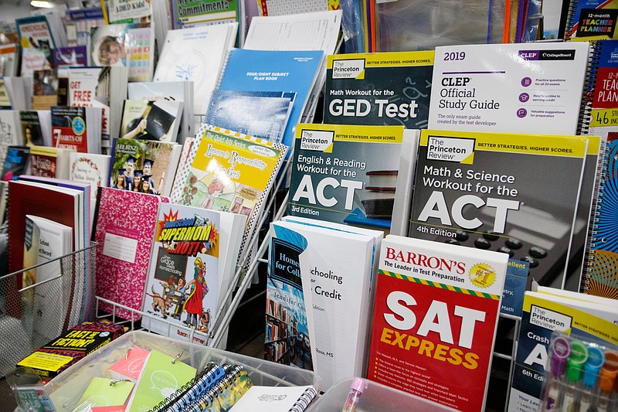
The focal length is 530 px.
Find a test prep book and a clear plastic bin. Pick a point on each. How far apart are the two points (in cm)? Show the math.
Test prep book: at (500, 193), depth ≈ 74.6 cm
Clear plastic bin: at (171, 347), depth ≈ 79.4 cm
Gap across the image ≈ 52.5 cm
Depth gap = 79.4 - 74.6 = 4.8 cm
Total distance = √(gap across the image² + depth gap²) = √(52.5² + 4.8²) = 52.7 cm
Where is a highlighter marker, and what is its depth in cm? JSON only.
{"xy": [556, 372], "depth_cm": 54.9}
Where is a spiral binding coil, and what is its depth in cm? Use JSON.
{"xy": [593, 220], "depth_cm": 73.5}
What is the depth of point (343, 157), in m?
0.843
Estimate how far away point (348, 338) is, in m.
0.742
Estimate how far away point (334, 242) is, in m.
0.733
